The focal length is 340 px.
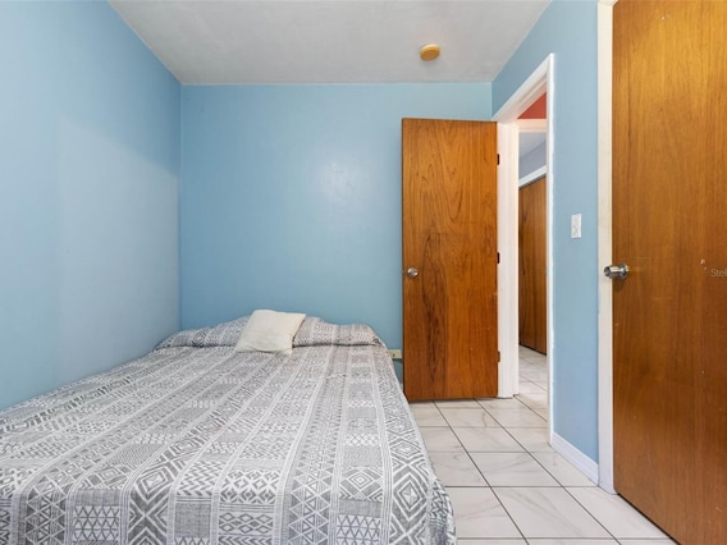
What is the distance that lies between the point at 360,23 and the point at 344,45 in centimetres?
22

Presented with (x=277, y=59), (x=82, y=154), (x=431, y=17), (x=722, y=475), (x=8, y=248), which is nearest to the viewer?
(x=722, y=475)

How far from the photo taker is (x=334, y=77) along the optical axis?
8.53 ft

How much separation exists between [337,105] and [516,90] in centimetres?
127

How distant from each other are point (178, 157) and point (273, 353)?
172cm

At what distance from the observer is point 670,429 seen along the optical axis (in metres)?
1.23

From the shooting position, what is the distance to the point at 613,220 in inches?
58.6

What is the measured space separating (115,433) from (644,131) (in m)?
2.08

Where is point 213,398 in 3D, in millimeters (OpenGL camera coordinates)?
(-592, -494, -1323)

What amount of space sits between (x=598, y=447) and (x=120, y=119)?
2945mm

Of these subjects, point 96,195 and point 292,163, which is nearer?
point 96,195

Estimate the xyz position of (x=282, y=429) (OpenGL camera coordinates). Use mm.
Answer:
(-252, -481, -1046)

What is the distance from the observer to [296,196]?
2.69 metres

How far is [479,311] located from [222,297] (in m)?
1.97

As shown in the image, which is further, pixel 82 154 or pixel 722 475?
pixel 82 154

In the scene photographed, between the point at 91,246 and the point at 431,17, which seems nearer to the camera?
the point at 91,246

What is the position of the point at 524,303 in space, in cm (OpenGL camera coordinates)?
(195, -38, -432)

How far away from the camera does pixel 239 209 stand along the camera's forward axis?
2.67 meters

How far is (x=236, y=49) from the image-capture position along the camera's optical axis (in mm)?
2226

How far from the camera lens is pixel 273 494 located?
77 centimetres

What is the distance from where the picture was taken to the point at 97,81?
1.72 meters

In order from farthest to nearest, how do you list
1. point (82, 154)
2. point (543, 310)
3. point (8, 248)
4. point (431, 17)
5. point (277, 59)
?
1. point (543, 310)
2. point (277, 59)
3. point (431, 17)
4. point (82, 154)
5. point (8, 248)

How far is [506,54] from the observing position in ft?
7.76
